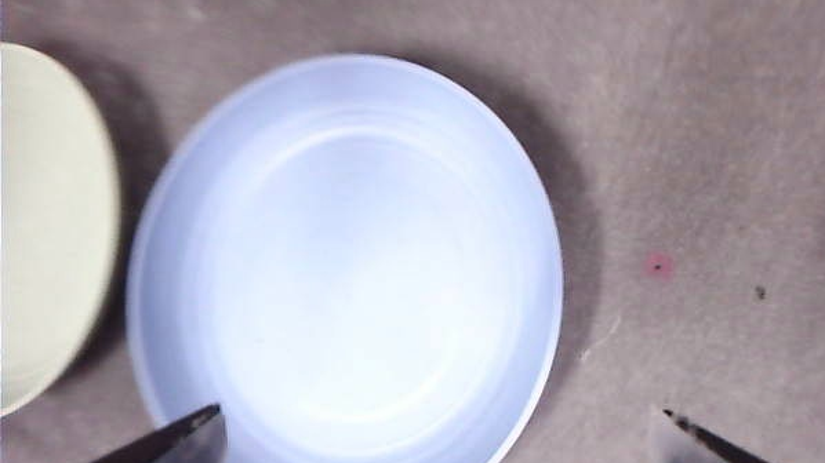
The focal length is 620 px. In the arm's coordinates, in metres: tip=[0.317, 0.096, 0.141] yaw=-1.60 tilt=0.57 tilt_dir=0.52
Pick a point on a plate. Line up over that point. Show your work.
Plate: pixel (345, 270)
Where the gripper would land: (549, 397)
Gap right in the image ≈ -0.093 m
Gap up in the image ≈ 0.056 m
Image right, in the arm's axes = (cos(yaw), sin(yaw)) = (cos(-1.60), sin(-1.60)) = (-0.029, -1.000)
Image up, in the arm's axes = (-sin(yaw), cos(yaw)) = (1.000, -0.029)
Move = gap right × image right + gap up × image up = -0.093 × (-0.029, -1.000) + 0.056 × (1.000, -0.029) = (0.059, 0.091) m
Target = tip + move = (0.317, 0.096) + (0.059, 0.091) = (0.376, 0.187) m
Length of the move = √(0.059² + 0.091²) = 0.108 m
Already lined up (within 0.02 m)? 0.108 ≥ 0.02, so no
